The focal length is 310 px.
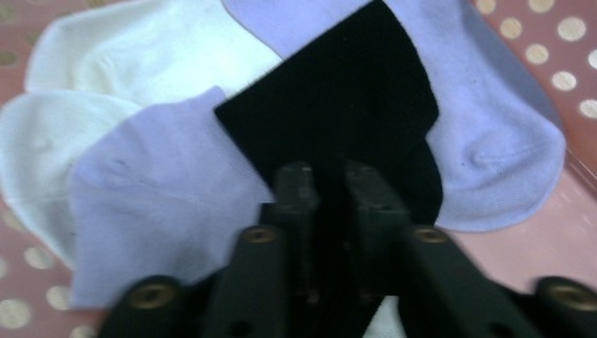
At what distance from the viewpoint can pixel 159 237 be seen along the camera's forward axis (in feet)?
0.363

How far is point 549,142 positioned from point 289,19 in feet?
0.420

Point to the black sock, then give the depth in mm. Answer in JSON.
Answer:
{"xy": [352, 119], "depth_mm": 112}

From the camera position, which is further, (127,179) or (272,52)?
(272,52)

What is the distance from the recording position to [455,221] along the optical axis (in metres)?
0.130

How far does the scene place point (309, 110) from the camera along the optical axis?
114mm

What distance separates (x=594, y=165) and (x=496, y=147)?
4.1 cm

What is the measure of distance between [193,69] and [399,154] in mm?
102

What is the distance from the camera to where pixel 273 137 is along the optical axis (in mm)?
112

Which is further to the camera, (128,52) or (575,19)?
(128,52)

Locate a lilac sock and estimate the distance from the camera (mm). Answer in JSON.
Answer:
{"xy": [159, 204], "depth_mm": 116}

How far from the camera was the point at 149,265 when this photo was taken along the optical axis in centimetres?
10.6

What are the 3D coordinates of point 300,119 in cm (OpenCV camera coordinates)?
(0.1, -1.8, 11.3)

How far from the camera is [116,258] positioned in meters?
0.101

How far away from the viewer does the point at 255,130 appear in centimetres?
11.2

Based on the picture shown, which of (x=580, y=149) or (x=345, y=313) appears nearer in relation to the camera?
(x=345, y=313)

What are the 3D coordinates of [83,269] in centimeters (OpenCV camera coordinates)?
(-6.8, 3.2, 9.6)

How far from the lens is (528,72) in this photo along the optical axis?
131 mm

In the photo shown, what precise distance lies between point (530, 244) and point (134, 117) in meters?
0.180
